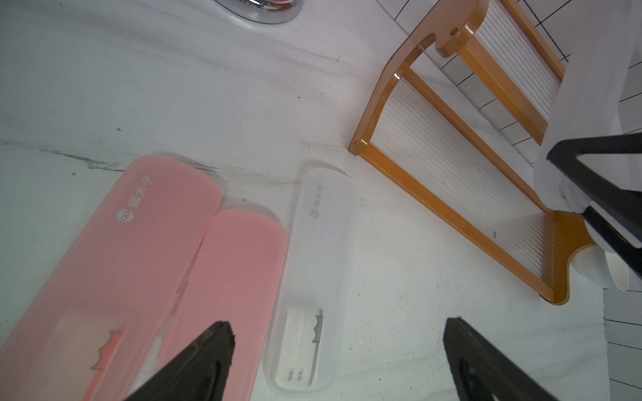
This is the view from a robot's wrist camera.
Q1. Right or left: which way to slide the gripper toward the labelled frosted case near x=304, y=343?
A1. left

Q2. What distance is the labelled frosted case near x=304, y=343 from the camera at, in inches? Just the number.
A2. 9.2

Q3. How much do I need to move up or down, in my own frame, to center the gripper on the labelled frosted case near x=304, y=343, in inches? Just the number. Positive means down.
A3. +5.5

